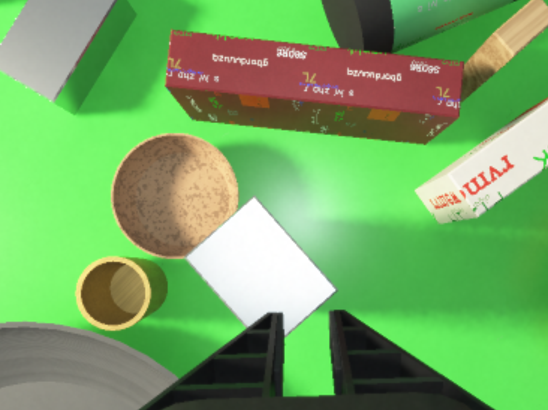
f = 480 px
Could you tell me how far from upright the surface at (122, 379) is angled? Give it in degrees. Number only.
60

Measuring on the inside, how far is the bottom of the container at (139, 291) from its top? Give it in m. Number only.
0.031

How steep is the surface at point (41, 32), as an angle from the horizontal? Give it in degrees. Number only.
0

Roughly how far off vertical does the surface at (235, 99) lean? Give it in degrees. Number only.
1

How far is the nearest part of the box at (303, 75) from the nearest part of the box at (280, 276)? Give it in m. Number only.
0.046

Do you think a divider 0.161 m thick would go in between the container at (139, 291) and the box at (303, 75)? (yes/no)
No

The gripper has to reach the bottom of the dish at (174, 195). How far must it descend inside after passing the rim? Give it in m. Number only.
0.016

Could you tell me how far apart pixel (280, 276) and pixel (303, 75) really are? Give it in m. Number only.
0.094

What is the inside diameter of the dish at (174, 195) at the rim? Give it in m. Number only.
0.059

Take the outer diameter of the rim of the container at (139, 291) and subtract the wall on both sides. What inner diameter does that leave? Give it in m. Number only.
0.029

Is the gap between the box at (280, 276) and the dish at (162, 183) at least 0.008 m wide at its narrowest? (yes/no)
No

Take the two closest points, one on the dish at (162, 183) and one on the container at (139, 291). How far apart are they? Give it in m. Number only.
0.005

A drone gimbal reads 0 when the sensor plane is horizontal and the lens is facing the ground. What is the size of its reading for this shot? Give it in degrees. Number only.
6

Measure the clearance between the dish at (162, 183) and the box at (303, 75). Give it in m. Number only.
0.012

